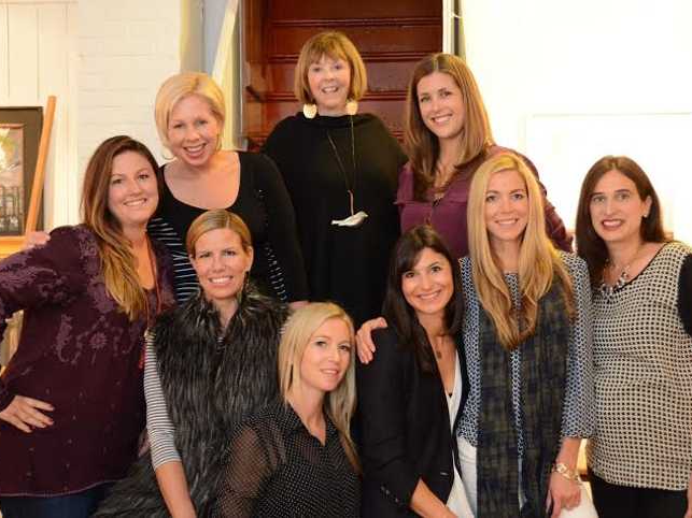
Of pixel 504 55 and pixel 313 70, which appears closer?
pixel 313 70

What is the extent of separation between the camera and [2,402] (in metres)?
2.15

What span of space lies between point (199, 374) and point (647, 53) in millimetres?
2904

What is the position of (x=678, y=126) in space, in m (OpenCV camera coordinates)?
(1.55, -0.62, 4.17)

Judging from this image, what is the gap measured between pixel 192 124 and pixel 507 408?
116 cm

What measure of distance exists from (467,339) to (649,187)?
65 centimetres

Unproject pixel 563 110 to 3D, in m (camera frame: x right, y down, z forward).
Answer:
(1.03, -0.70, 4.22)

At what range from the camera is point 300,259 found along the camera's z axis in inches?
104

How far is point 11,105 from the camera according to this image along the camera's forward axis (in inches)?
203

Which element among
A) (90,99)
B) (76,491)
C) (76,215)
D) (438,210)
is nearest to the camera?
(76,491)

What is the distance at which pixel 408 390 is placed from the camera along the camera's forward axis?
227 cm

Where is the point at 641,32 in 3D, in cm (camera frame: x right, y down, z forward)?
(138, -106, 416)

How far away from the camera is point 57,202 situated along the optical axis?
16.9 feet

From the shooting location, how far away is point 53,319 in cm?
220

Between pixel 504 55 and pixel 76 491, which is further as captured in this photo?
pixel 504 55

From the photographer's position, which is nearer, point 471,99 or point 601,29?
point 471,99

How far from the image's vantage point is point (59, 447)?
2.20 meters

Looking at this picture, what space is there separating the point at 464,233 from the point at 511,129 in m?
1.84

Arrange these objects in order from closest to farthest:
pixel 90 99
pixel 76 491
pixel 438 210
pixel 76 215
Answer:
1. pixel 76 491
2. pixel 438 210
3. pixel 90 99
4. pixel 76 215

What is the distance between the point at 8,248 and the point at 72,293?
2.72 m

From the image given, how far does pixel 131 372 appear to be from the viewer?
2.29 metres

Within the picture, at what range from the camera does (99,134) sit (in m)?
3.84

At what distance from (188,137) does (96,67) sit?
1557 millimetres
